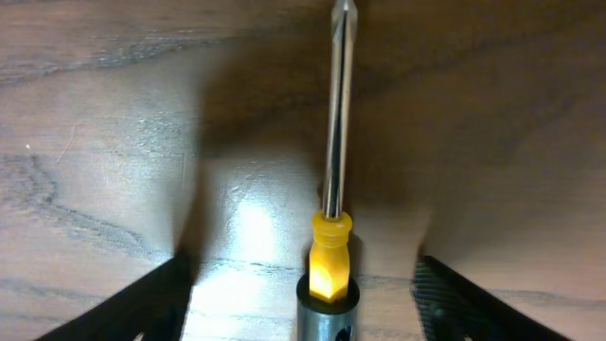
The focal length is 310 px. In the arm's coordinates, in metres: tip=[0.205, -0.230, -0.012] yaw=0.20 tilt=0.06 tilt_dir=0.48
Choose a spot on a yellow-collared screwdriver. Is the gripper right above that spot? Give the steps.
Yellow-collared screwdriver: at (331, 222)
Going straight down, the gripper lands at: (299, 282)
Offset right in the image: about 0.009 m
Offset up in the image: about 0.027 m
Image right, in the arm's axes = (cos(yaw), sin(yaw)) = (cos(0.20), sin(0.20)) = (0.980, 0.199)
Image up, in the arm's axes = (-sin(yaw), cos(yaw)) = (-0.199, 0.980)
Move = offset right * image right + offset up * image up = 0.009 * (0.980, 0.199) + 0.027 * (-0.199, 0.980) = (0.003, 0.028) m
Goal = tip + move = (0.205, -0.230) + (0.003, 0.028) = (0.208, -0.202) m
Length of the move = sqrt(0.003^2 + 0.028^2) = 0.028 m
Lined up (within 0.02 m)? 0.028 >= 0.02, so no
